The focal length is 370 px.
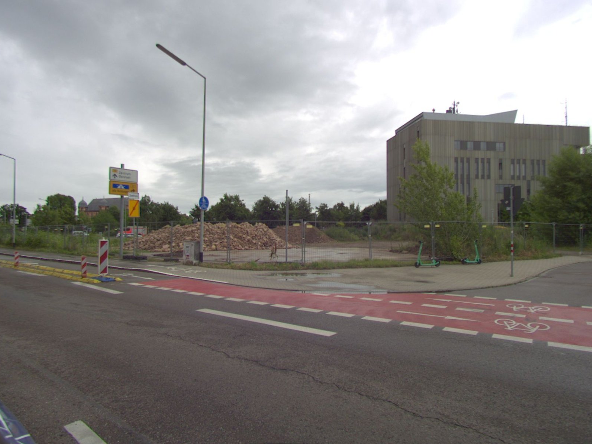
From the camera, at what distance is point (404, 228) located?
2188 inches

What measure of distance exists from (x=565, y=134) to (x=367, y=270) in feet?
285

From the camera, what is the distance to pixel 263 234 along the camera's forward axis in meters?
33.4

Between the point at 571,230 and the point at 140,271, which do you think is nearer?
the point at 140,271

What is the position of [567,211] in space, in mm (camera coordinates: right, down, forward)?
(21671, -828, 30161)

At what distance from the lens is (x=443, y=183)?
2127 cm

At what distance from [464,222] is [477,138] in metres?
64.1

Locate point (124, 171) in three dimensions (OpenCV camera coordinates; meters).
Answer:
(-9.61, -2.73, 20.33)

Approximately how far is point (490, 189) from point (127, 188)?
7513cm

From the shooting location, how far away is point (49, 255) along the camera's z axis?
81.8 ft

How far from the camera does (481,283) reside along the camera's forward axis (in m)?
11.6

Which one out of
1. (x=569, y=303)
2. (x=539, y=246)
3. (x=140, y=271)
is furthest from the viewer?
(x=539, y=246)

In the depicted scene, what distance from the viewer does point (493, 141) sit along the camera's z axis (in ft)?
254

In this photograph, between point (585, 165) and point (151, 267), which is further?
point (585, 165)

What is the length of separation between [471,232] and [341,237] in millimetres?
31463

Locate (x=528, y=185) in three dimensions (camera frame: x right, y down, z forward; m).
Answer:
(48.58, -7.34, 78.78)

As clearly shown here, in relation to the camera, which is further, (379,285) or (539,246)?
(539,246)

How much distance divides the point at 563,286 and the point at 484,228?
1070cm

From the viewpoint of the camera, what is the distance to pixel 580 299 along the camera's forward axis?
8.67 metres

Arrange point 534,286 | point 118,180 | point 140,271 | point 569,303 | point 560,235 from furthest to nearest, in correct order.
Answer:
point 560,235
point 118,180
point 140,271
point 534,286
point 569,303

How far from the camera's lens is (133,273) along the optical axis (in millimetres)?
13656

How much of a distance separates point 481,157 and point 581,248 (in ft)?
177

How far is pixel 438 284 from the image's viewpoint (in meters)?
11.3
